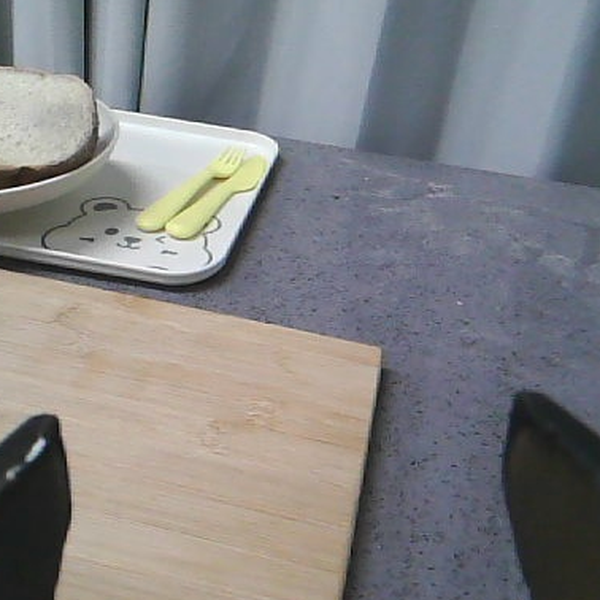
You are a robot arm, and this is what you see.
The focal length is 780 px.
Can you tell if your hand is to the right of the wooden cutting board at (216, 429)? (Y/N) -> Y
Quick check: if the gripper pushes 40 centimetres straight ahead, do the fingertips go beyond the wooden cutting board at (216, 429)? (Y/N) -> Y
